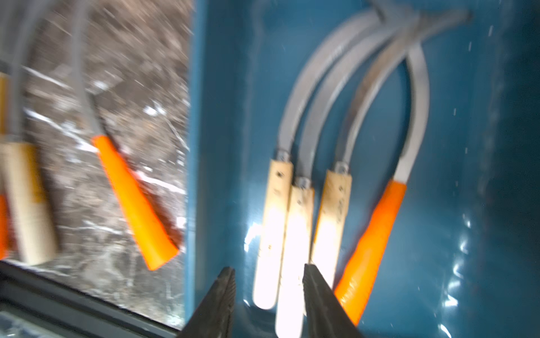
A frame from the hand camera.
Looking from the wooden handle at (x=336, y=191) in the image, is the orange handle at (x=353, y=290) up or down?
=> down
Which sideways move, left or right, lines the gripper up with the orange handle at (x=353, y=290)?
=> right
Which horizontal direction, as seen in the wrist camera image, should the wooden handle at (x=336, y=191) be moved so it's aligned with the gripper?
=> left
Determine whether a 20 centimetres forward translation of the gripper leaves the fingertips short of the point level with the wooden handle at (x=336, y=191). Answer yes or no.
=> no
